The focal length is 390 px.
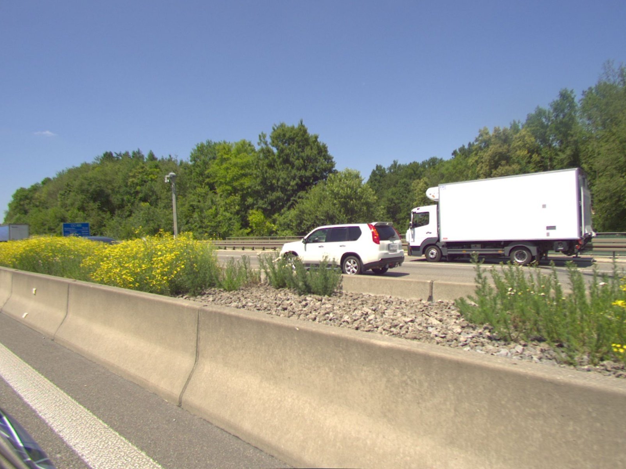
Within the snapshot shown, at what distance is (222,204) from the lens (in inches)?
2293

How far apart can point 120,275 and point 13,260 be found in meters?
5.82

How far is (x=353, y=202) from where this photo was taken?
2916cm

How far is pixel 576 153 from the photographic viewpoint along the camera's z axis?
49160 millimetres

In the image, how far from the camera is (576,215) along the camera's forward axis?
13893 mm

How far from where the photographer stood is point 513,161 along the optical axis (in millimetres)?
54174

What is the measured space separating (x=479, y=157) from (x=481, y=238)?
49.4 metres

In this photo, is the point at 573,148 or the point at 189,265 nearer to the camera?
the point at 189,265

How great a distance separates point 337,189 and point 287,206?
7.00 metres

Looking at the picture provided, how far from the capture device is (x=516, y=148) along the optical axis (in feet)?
182

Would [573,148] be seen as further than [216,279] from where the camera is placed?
Yes

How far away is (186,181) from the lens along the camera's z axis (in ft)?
240

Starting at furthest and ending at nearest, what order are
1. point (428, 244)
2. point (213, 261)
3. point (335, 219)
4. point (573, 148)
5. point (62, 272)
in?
point (573, 148) → point (335, 219) → point (428, 244) → point (62, 272) → point (213, 261)

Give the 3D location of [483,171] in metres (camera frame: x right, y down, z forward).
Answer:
(24.28, -8.74, 55.02)

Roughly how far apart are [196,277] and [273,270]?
112 centimetres

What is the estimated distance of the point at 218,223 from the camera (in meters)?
49.7

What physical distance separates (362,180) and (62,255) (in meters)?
26.0

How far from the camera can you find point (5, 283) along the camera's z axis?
27.7 feet

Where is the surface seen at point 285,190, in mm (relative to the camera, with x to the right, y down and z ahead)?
(-2541, -3997, 36115)

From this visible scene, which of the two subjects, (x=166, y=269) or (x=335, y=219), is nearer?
(x=166, y=269)

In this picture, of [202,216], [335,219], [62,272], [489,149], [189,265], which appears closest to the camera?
[189,265]

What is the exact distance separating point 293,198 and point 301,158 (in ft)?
12.5

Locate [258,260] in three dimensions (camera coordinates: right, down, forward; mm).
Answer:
(-836, 393, 6022)
